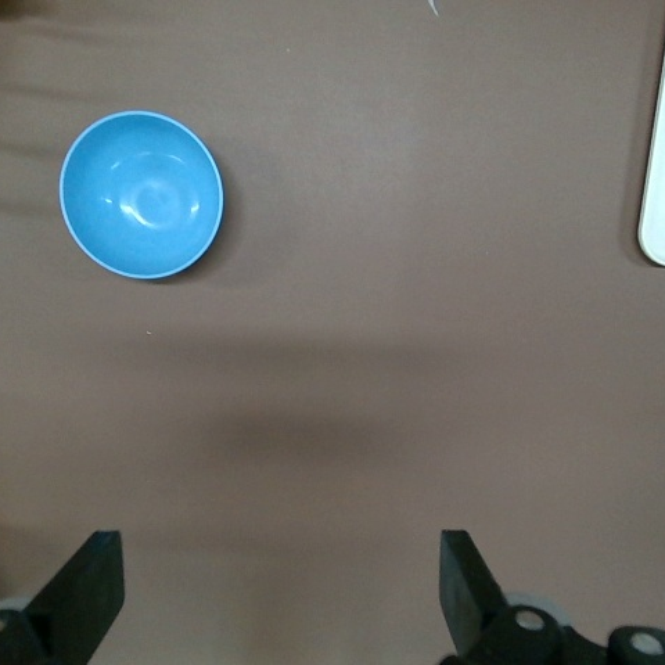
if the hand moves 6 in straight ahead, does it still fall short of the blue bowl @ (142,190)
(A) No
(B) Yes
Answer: B
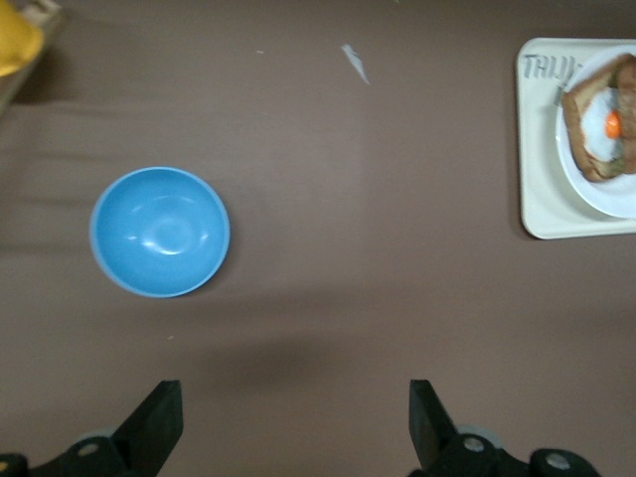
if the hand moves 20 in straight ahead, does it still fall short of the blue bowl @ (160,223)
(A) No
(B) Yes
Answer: A
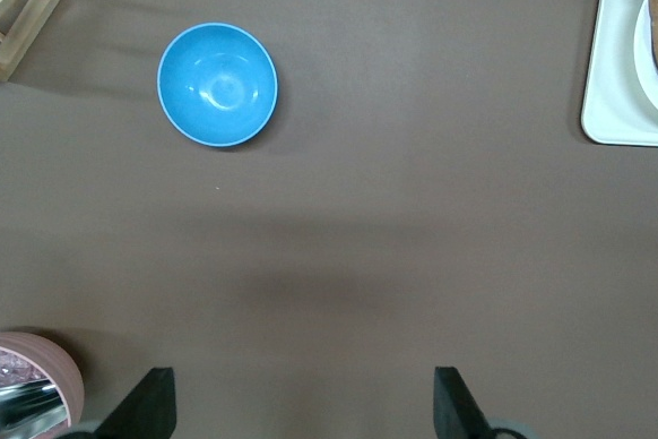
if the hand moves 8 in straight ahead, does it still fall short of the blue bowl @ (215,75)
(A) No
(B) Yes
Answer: B
